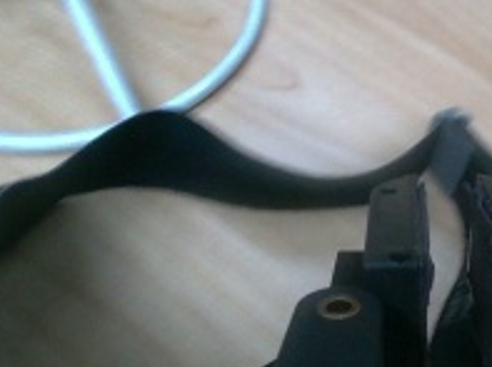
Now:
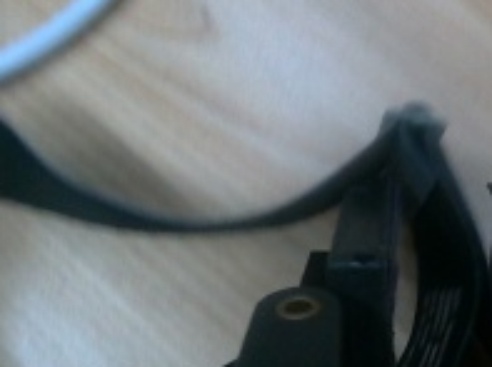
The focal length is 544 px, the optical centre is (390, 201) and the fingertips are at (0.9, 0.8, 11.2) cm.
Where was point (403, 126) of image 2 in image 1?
[447, 121]
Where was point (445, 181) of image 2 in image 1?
[479, 162]
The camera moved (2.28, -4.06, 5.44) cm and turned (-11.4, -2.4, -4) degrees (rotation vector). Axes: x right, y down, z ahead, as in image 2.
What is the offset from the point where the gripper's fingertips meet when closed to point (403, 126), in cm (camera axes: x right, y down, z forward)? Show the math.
Same point in image 1: (447, 121)
Lens distortion: small
With the camera's turn undone = (447, 121) rotated by (11.4, 2.4, 4) degrees = (483, 10)
Parallax in y = 10 - 126 = -116 px
Pixels from centre = 10 - 201 = -191 px
Depth = (focal length * move down - pixels from centre * move ahead) / parallax = (544 * (-4.06) - (-191) * 5.44) / (-116) = (-2208.64 - (-1039.04)) / (-116) = -1169.6 / (-116) = 10.1 cm
Right of the camera = (x - centre x) * depth / focal length = (403 - 390) * 10.1 / 544 = 0.2 cm
Down from the camera = (y - centre y) * depth / focal length = (126 - 201) * 10.1 / 544 = -1.4 cm
Offset = (right, down, depth) - fingertips = (0.2, -1.4, 10.1) - (0.9, 0.8, 11.2) = (-0.7, -2.2, -1.1) cm
Would closing now pinch that exact spot? no
